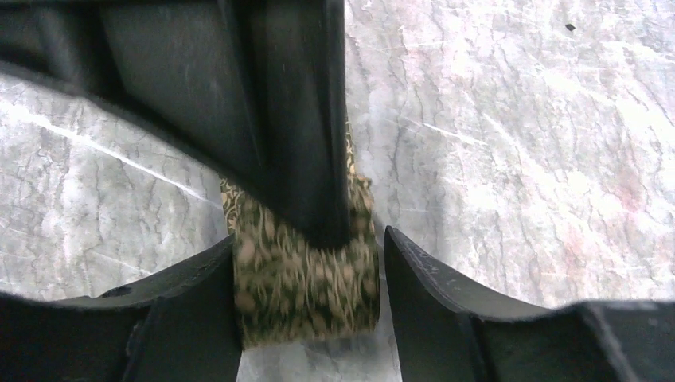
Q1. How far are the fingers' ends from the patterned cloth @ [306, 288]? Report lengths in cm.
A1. Approx. 3.7 cm.

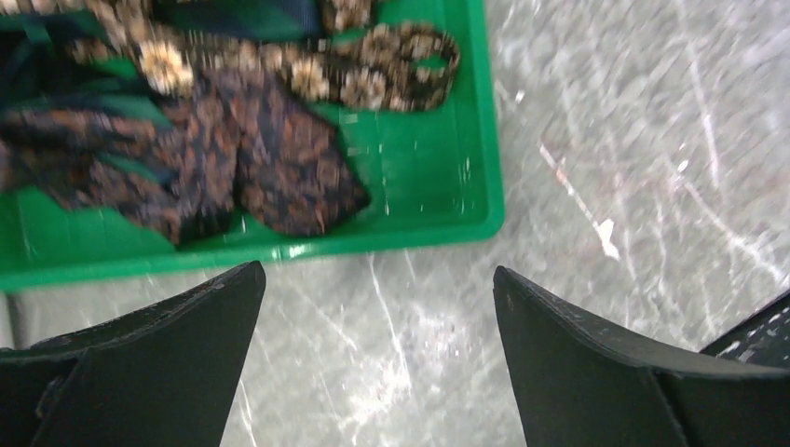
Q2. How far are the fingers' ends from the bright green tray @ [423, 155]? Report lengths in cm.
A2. Approx. 18.2 cm.

